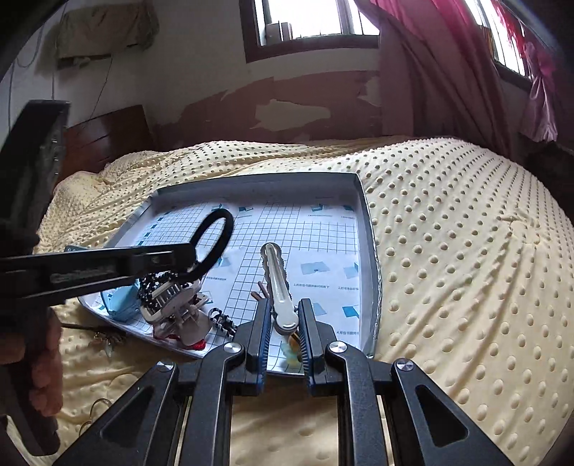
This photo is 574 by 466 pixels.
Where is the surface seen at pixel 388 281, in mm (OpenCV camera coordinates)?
(99, 30, 190)

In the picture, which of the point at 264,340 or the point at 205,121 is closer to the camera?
the point at 264,340

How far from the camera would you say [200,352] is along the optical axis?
0.526 feet

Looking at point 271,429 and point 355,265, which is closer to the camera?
point 271,429

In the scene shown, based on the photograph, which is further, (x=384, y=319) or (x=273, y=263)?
(x=384, y=319)

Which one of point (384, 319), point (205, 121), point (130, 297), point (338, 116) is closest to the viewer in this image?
point (384, 319)

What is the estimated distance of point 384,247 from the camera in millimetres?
217

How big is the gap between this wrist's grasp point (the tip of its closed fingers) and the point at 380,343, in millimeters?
85

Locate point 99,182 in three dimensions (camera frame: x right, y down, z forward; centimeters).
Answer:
(-76.2, -27.9, 64.4)

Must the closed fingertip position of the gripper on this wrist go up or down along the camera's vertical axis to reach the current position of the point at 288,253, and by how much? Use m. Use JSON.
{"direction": "up", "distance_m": 0.032}

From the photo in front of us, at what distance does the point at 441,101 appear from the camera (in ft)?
1.843

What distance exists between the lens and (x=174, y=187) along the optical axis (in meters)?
0.349

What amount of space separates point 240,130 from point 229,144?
0.625 m

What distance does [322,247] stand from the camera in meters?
0.233

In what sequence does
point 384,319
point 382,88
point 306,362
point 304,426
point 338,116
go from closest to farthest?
point 306,362 → point 304,426 → point 384,319 → point 382,88 → point 338,116

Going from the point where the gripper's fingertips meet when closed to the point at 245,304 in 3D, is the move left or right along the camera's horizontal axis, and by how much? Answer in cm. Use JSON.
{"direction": "left", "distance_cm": 3.6}

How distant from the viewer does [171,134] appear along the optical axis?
1.227 m

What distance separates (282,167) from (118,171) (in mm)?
727

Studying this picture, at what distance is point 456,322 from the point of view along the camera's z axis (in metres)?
0.129

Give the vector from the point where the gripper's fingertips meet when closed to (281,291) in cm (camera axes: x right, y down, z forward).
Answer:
(-0.2, -1.3, -0.7)

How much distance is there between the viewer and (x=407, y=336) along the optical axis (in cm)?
14.3

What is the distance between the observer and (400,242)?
21.8cm

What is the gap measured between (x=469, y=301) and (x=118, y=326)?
0.316m

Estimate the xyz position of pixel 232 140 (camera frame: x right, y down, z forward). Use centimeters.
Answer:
(-28.8, -61.9, 111.7)

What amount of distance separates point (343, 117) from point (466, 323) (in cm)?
97.7

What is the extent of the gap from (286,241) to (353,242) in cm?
7.5

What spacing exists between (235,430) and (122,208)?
48.0cm
